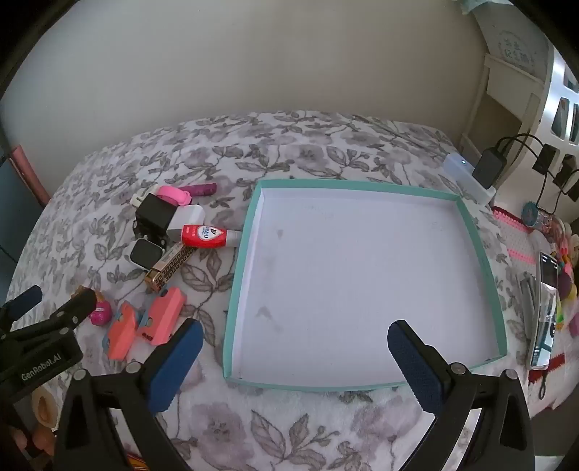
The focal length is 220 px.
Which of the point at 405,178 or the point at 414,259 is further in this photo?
the point at 405,178

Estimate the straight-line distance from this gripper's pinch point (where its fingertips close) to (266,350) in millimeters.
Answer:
92

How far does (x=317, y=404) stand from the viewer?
6.69 inches

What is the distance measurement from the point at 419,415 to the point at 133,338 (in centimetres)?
32.1

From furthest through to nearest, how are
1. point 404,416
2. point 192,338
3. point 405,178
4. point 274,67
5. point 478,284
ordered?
point 274,67, point 405,178, point 478,284, point 404,416, point 192,338

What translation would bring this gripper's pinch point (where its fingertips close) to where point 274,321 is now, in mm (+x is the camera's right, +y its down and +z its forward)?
(-20, 29, 84)

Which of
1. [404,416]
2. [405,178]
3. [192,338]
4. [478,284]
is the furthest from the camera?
[405,178]

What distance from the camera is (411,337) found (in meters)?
0.078

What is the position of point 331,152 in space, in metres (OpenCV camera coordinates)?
(0.065, -0.174, 0.347)

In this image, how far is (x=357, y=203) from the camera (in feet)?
0.934

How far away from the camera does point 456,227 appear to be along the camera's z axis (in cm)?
26.1

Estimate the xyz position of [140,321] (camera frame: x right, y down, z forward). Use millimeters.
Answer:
(-179, 77, 207)

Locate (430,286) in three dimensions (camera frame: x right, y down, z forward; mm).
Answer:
(158, 35, 221)

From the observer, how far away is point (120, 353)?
18.0cm

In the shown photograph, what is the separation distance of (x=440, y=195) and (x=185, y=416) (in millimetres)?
420

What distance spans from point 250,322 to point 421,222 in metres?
0.250

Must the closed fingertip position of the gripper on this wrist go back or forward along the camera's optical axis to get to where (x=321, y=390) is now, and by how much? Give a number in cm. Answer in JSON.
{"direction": "forward", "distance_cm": 3.3}

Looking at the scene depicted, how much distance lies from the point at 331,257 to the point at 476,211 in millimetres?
283

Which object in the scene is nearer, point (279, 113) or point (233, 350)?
point (233, 350)

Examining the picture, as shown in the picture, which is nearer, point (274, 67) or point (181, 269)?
point (181, 269)

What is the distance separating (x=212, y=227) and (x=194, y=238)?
2.6cm

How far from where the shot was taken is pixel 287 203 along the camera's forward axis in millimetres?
289

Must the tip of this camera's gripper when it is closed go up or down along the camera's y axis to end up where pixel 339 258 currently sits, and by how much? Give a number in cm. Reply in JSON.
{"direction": "up", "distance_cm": 3.2}

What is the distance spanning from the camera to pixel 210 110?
49.0 centimetres

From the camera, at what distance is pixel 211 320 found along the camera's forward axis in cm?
21.8

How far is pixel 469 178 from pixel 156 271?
1.628 ft

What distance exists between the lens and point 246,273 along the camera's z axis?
0.236 m
